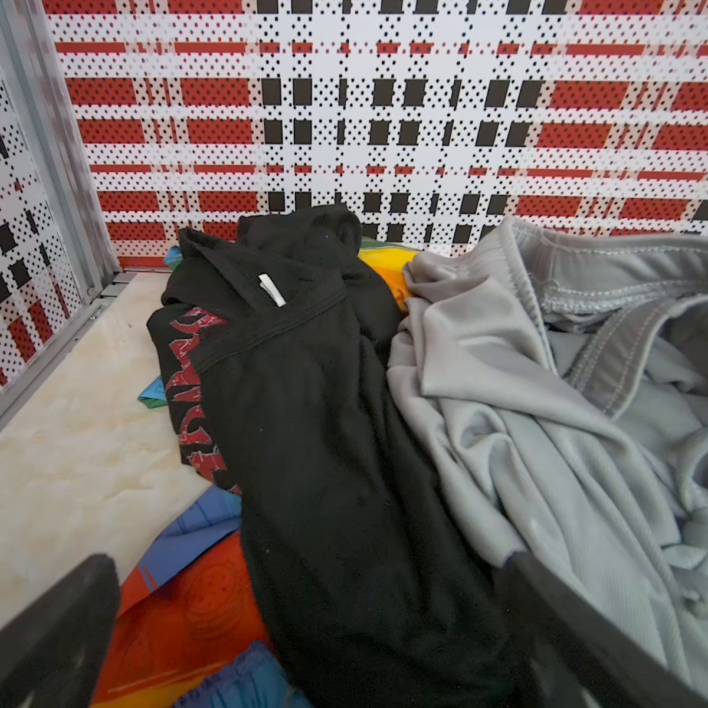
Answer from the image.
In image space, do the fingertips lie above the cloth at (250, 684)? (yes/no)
yes
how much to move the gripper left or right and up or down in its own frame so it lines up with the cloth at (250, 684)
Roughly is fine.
left: 2 cm and down: 8 cm
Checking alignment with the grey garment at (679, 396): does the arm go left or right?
right
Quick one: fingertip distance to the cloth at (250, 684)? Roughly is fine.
around 9 cm
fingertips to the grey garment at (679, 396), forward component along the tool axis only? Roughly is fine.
around 9 cm
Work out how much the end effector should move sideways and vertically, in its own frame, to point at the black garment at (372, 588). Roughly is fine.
right: 3 cm and down: 6 cm
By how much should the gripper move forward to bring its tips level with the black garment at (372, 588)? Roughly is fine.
around 4 cm
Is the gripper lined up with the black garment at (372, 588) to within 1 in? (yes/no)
no
